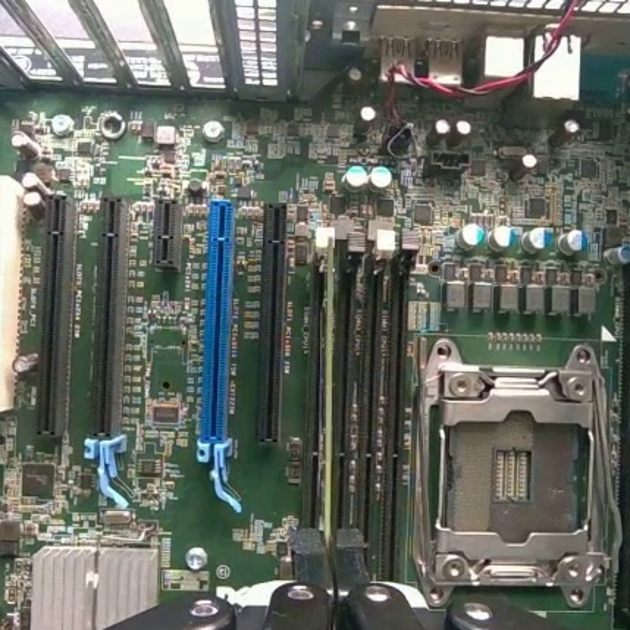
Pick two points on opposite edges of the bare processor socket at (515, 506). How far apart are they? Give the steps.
True size: about 8.4 cm
Opposite edges: (514, 585), (518, 368)
Size in the image = sqrt((518 - 514)^2 + (585 - 368)^2) = 217 px
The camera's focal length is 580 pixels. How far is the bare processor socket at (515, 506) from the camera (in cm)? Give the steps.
Distance = focal length * true size / size in the image = 580 * 8.4 / 217 = 22.5 cm
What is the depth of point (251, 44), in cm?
18.5
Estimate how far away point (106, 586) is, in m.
0.214
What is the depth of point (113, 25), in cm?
18.0
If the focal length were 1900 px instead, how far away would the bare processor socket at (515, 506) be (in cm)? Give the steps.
Distance = focal length * true size / size in the image = 1900 * 8.4 / 217 = 73.5 cm
